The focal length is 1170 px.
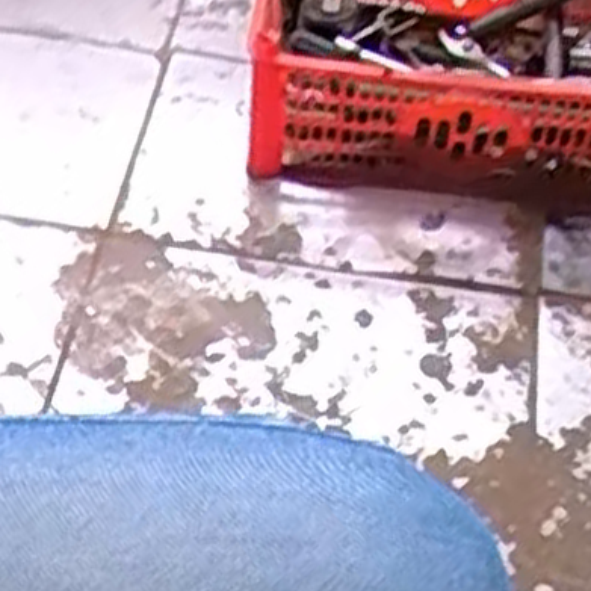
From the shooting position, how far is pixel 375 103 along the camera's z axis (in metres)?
1.031

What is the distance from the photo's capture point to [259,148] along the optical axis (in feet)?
3.522

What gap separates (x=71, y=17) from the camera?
46.22 inches

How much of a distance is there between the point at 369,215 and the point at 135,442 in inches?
29.99

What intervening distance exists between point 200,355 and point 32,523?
26.28 inches

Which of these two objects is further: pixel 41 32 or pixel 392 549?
pixel 41 32

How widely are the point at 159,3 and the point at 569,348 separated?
535mm

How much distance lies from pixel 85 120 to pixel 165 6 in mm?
168

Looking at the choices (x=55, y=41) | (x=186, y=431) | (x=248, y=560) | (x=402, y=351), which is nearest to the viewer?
(x=248, y=560)

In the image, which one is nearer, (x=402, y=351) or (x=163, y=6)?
(x=402, y=351)

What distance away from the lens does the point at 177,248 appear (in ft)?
3.392

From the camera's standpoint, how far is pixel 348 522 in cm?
31.7

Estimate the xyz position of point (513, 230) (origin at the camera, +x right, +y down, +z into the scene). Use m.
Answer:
(0.196, -0.058, 1.065)

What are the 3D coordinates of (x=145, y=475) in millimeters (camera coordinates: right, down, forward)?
(-41, 50, 322)

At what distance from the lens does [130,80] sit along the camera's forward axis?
1.133 metres

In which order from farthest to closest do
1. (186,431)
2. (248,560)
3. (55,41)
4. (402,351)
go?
1. (55,41)
2. (402,351)
3. (186,431)
4. (248,560)

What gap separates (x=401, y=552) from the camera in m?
0.316

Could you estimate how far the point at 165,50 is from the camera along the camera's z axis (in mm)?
1163

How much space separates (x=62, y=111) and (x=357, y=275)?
324 millimetres

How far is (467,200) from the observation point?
1.080 metres

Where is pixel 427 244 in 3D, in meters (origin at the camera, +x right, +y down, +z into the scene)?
(0.117, -0.045, 1.054)

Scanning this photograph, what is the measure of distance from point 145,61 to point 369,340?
14.32 inches
